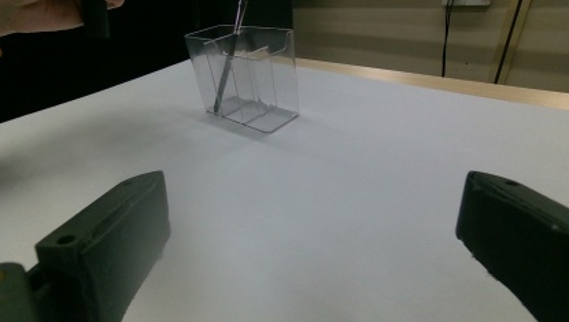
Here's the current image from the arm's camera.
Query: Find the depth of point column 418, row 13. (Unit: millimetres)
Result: About 1294 mm from the camera.
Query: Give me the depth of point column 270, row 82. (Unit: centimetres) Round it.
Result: The camera is 32 cm from point column 270, row 82.
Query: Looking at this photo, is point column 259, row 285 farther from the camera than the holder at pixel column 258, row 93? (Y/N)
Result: N
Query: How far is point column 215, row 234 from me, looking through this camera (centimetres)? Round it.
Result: I'd estimate 22 cm.
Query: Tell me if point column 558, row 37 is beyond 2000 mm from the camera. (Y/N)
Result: N
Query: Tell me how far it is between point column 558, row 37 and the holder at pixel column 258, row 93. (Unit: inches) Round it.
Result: Best guess: 52 in.
